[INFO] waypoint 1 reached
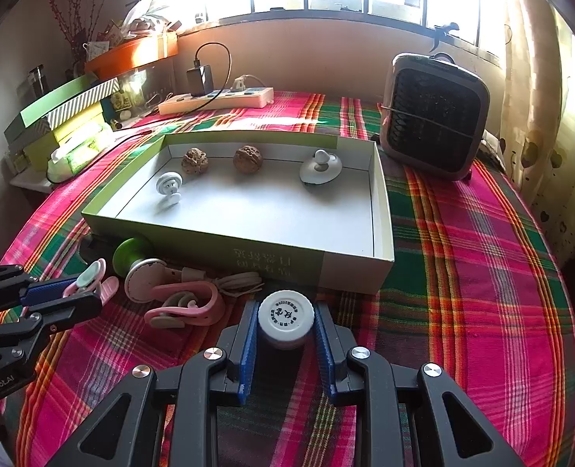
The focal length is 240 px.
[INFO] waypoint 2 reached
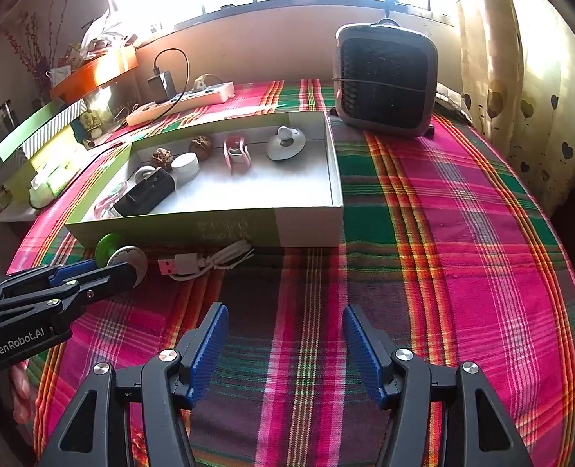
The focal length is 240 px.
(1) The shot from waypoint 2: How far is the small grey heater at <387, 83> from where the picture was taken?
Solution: Its depth is about 20.1 cm.
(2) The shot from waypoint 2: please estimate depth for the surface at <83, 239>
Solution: Estimated at 16.5 cm.
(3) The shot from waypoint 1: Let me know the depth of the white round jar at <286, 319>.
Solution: Around 10.5 cm.
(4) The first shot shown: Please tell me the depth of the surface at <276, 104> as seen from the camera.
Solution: The camera is 41.4 cm from the surface at <276, 104>.
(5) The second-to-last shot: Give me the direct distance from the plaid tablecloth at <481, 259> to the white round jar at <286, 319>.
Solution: ~17.5 cm
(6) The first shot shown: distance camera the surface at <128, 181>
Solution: Approximately 20.7 cm.
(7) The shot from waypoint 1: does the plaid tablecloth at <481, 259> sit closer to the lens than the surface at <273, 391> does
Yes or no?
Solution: No
